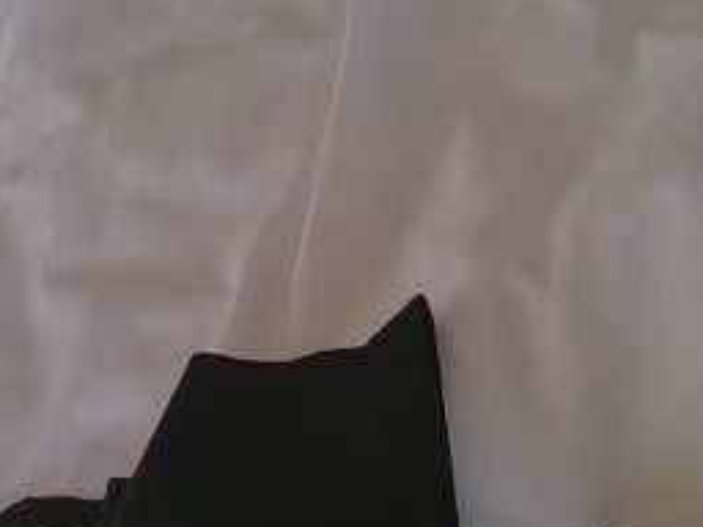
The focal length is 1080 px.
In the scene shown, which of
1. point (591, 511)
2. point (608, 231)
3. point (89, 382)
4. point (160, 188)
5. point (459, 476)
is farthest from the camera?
point (160, 188)

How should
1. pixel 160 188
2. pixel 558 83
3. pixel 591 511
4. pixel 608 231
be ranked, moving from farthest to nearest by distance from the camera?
pixel 160 188
pixel 558 83
pixel 608 231
pixel 591 511

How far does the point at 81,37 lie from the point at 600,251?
436 mm

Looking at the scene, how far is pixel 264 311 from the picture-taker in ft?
1.128

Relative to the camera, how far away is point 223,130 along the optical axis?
0.452m

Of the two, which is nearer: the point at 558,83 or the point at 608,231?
the point at 608,231

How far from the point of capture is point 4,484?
1.227 feet

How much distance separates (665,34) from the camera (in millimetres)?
319

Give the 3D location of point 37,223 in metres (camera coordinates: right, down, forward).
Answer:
(-0.148, -0.019, 0.499)

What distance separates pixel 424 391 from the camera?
0.264 meters

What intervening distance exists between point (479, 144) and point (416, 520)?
139mm

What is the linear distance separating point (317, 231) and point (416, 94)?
6.3 cm

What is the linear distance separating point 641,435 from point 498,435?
1.43 inches

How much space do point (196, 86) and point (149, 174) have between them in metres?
0.055

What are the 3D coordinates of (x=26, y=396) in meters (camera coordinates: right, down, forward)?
(-0.125, 0.051, 0.404)

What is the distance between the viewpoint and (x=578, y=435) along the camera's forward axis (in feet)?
0.747

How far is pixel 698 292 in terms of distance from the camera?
9.22 inches

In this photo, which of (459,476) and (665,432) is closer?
(665,432)

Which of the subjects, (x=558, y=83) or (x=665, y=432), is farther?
(x=558, y=83)

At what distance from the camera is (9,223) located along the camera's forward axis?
51.8 centimetres

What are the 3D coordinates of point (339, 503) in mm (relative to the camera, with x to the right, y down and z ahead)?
(-3, 57, 252)

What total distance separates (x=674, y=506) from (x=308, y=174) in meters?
0.216

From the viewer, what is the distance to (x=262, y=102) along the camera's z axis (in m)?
0.447
